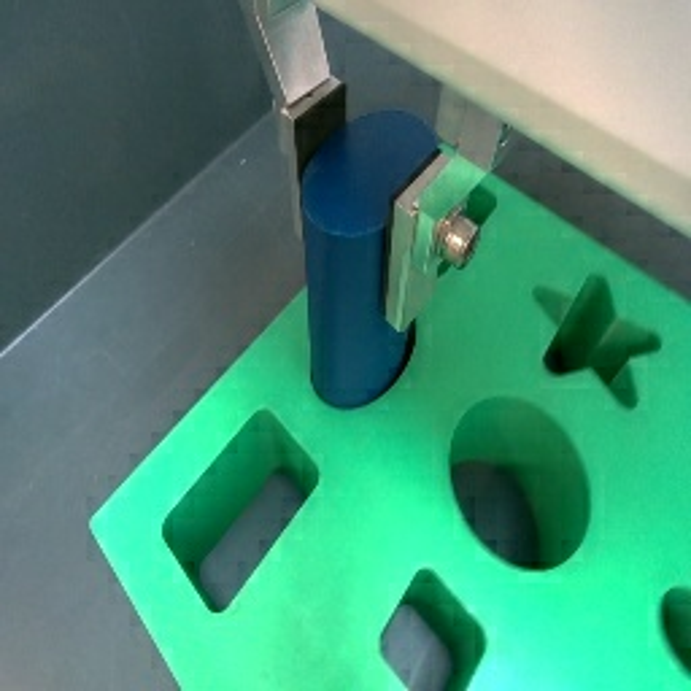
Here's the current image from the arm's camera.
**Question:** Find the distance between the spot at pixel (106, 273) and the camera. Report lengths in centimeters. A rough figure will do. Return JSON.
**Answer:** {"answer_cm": 27}

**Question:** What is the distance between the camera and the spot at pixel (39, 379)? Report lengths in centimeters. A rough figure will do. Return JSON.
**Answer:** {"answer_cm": 24}

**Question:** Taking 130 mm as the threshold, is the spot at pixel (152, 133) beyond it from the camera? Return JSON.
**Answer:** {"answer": true}

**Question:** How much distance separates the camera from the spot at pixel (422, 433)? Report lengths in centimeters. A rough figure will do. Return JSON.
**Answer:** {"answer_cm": 17}

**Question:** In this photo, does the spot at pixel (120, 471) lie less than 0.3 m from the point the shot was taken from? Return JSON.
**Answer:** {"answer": true}

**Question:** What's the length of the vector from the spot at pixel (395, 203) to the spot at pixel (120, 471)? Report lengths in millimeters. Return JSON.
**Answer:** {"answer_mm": 180}

